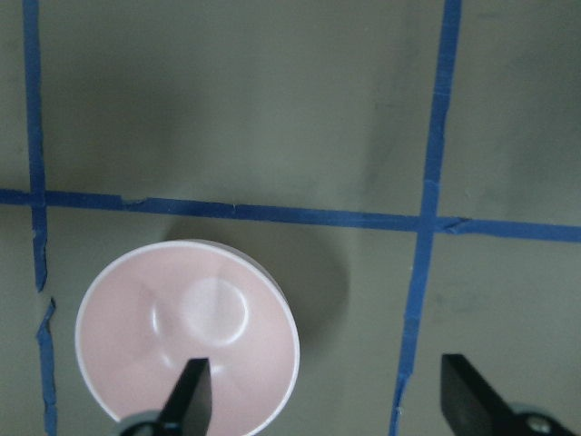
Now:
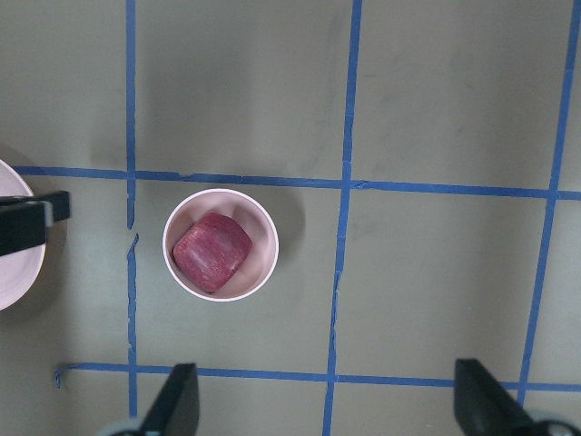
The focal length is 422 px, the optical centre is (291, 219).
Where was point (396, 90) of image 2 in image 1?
[537, 45]
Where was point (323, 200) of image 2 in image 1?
[383, 251]
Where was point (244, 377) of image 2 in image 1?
out of view
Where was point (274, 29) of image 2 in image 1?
out of view
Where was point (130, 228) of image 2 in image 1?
[40, 289]
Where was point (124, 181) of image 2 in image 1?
[27, 209]
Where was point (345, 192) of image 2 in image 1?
[425, 237]
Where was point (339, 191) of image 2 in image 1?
[413, 235]
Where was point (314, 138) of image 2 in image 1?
[371, 137]
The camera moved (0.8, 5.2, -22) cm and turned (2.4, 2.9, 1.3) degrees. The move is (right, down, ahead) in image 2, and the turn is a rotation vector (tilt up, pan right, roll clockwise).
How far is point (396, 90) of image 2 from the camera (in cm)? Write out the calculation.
In image 1: (537, 45)
Lens distortion: small
Without the rotation = (537, 45) rotated by (-2.4, -2.9, -1.3) degrees = (502, 65)
Disparity in x = 502 - 396 = 106 px
Pixels from centre = 502 - 291 = 211 px
Depth = (focal length * move right - pixels from centre * move ahead) / disparity = (422 * 0.8 - 211 * (-22)) / 106 = (337.6 - (-4642)) / 106 = 4979.6 / 106 = 47.0 cm
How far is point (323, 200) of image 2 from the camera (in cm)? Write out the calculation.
In image 1: (383, 251)
Lens distortion: small
Without the rotation = (383, 251) rotated by (-2.4, -2.9, -1.3) degrees = (362, 267)
Disparity in y = 267 - 200 = 67 px
Pixels from centre = 267 - 219 = 48 px
Depth = (focal length * move down - pixels from centre * move ahead) / disparity = (422 * 5.2 - 48 * (-22)) / 67 = (2194.4 - (-1056)) / 67 = 3250.4 / 67 = 48.5 cm
